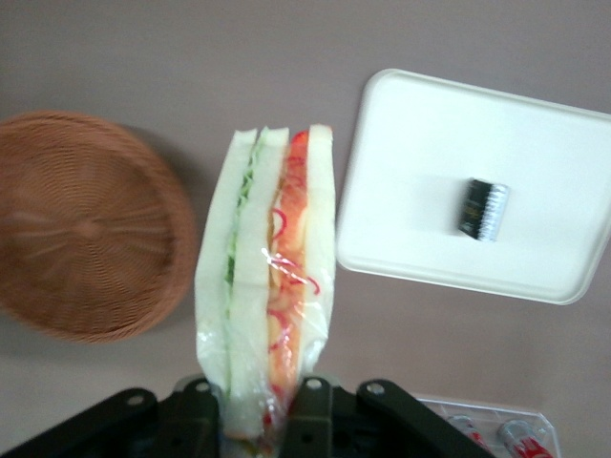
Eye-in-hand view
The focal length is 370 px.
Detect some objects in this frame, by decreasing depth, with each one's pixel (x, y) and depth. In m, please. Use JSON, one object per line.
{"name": "brown wicker basket", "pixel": [97, 234], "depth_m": 0.491}
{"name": "white plastic tray", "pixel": [419, 139], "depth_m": 0.481}

